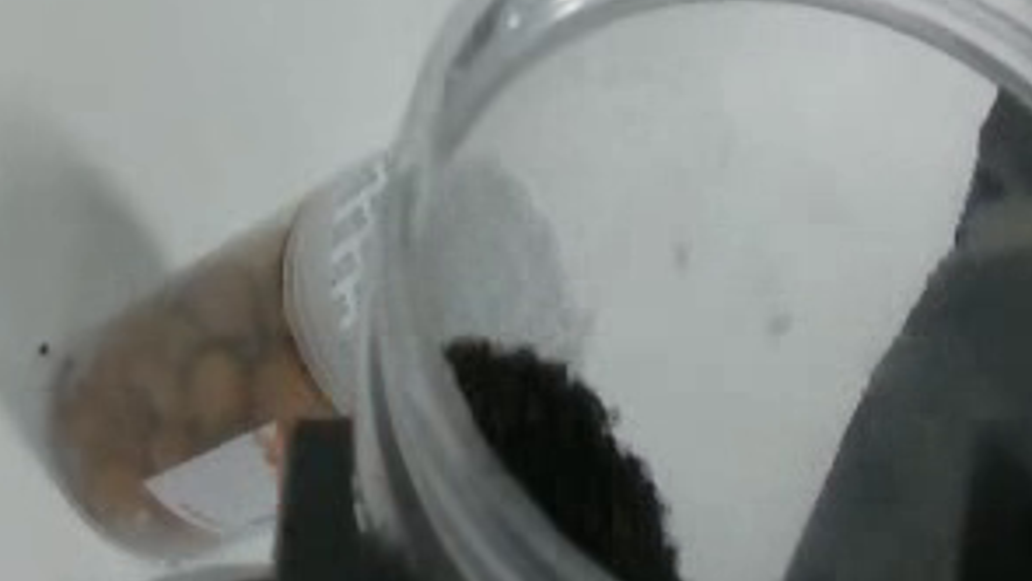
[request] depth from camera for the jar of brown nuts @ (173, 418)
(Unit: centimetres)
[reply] Estimated at 46.3 cm.
